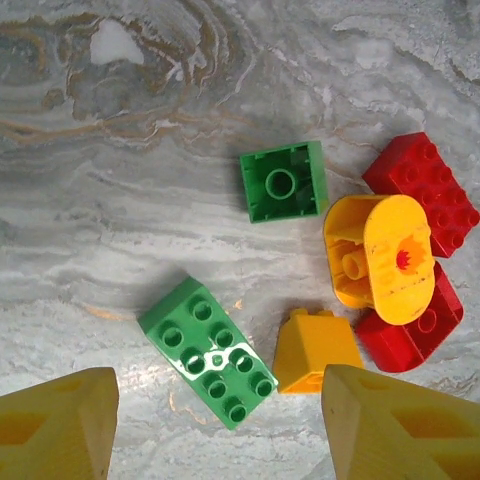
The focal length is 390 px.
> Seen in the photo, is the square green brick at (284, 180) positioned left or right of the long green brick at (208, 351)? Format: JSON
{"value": "right"}
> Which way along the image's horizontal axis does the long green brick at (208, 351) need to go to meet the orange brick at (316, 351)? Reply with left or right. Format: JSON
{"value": "right"}
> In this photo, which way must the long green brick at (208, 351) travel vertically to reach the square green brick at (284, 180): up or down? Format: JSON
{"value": "up"}
